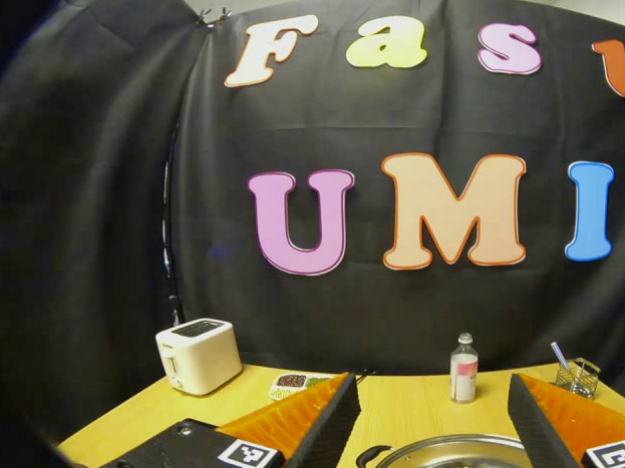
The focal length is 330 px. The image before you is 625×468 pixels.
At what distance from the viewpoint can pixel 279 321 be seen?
88.8cm

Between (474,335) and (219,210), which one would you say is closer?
(474,335)

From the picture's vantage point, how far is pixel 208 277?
0.96 m

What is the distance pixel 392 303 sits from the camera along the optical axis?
76.1 centimetres

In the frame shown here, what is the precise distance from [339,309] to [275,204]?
1.150 ft

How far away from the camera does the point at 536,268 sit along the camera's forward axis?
62.1 centimetres

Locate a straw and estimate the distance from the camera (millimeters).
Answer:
[559,354], 481 millimeters

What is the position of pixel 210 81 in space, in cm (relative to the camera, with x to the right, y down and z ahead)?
(-39.8, -55.5, 94.4)

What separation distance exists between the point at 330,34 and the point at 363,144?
436mm

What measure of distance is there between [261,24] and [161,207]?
2.431 ft

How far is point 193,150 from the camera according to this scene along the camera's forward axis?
958 mm

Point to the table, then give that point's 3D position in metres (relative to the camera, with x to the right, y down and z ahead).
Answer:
(406, 406), at (0.172, 0.434, 0.595)

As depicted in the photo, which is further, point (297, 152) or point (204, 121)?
point (204, 121)

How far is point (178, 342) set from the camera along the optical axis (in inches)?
26.19

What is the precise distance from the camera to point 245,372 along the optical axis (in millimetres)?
823

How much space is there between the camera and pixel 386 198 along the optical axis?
74.1 centimetres

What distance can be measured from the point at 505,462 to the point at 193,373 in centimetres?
65.6

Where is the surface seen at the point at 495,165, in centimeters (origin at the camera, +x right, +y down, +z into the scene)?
(40.7, -18.5, 63.2)

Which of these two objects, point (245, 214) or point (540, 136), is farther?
point (245, 214)
